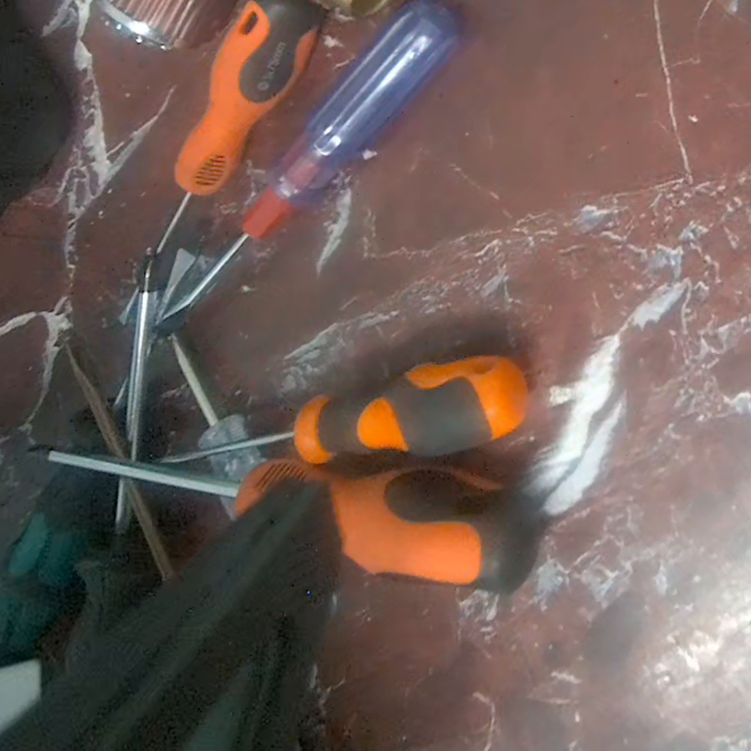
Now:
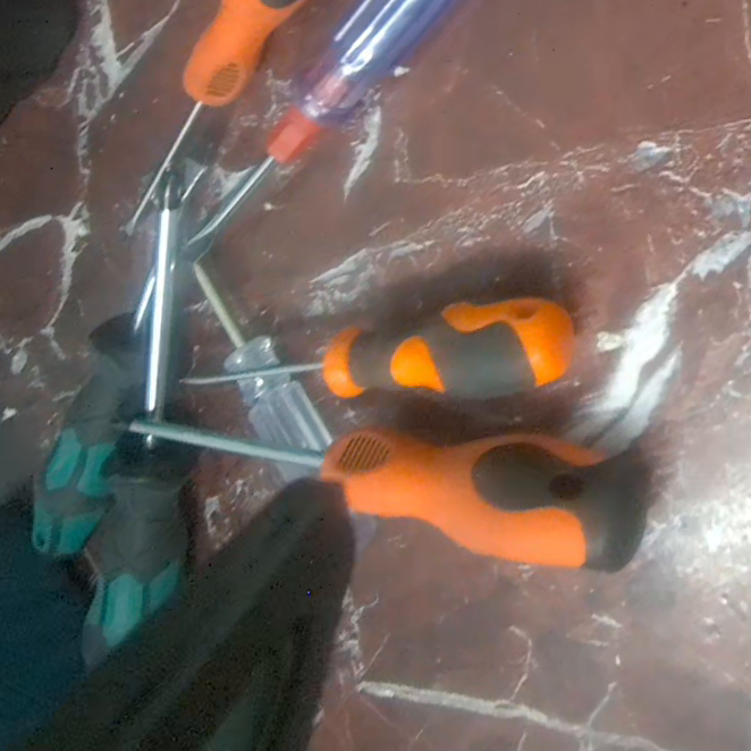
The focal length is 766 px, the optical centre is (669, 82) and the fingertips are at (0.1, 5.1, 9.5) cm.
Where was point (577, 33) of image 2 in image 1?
[526, 112]
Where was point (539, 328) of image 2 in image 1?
[495, 382]
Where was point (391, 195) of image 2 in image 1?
[360, 270]
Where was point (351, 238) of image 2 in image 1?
[322, 313]
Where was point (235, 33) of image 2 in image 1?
[221, 127]
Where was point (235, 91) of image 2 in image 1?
[220, 181]
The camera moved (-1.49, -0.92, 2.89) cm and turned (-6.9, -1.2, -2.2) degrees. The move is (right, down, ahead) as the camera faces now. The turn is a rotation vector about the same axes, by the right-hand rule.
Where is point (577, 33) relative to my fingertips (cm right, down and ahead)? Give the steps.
Same point in image 1: (526, 112)
Lens distortion: small
Corrected for the turn = (526, 112) rotated by (6.9, 1.2, 2.2) degrees = (543, 14)
Disparity in x = 543 − 577 = -34 px
Pixels from centre = 543 − 669 = -126 px
Depth = (focal length × move right − pixels from centre × move ahead) ÷ disparity = (766 × (-1.49) − (-126) × 2.89) ÷ (-34) = (-1141.34 − (-364.14)) ÷ (-34) = -777.2 ÷ (-34) = 22.9 cm
Right of the camera = (x − centre x) × depth ÷ focal length = (577 − 669) × 22.9 ÷ 766 = -2.8 cm
Down from the camera = (y − centre y) × depth ÷ focal length = (33 − 82) × 22.9 ÷ 766 = -1.5 cm
From the fingertips = (right, down, depth) − fingertips = (-2.8, -1.5, 22.9) − (0.1, 5.1, 9.5) = (-2.9, -6.6, 13.4) cm
Would closing now pinch that exact spot? no
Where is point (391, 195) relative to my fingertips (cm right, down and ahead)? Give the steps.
Same point in image 1: (360, 270)
Lens distortion: small, but non-square pixels can throw off triangulation
Depth by eye ≈ 24.9 cm
Right of the camera ≈ -9.0 cm
Down from the camera ≈ 3.4 cm
From the fingertips = (right, down, depth) − fingertips = (-9.0, 3.4, 24.9) − (0.1, 5.1, 9.5) = (-9.1, -1.7, 15.4) cm
Would closing now pinch that exact spot? no
